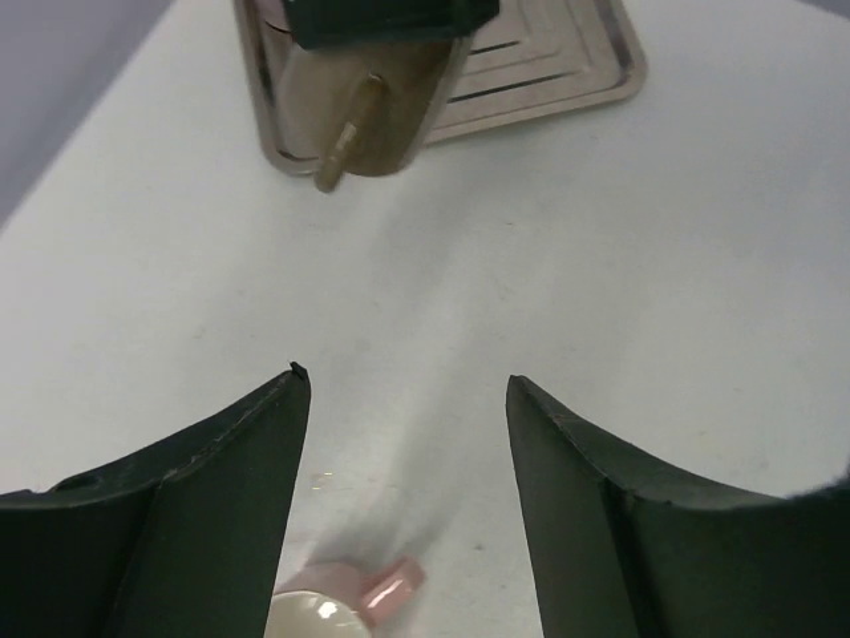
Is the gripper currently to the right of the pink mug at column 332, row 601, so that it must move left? Yep.
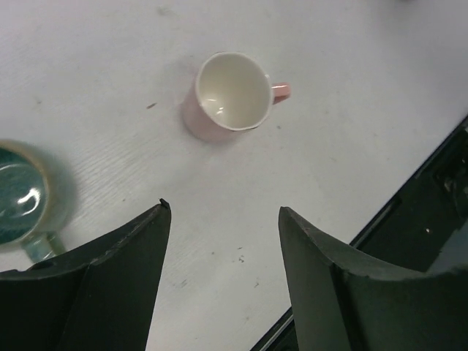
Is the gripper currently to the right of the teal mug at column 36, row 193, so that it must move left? Yep.
